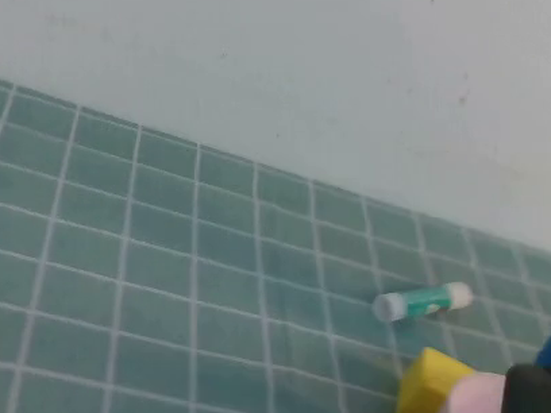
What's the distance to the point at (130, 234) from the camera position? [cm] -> Maybe 54.1 cm.
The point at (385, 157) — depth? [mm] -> 671 mm.
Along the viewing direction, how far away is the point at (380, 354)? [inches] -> Approximately 21.8 in.
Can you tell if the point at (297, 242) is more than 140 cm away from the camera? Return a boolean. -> False
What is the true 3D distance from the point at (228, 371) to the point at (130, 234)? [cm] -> Around 11.9 cm.
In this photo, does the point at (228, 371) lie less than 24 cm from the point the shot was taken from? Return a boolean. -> False
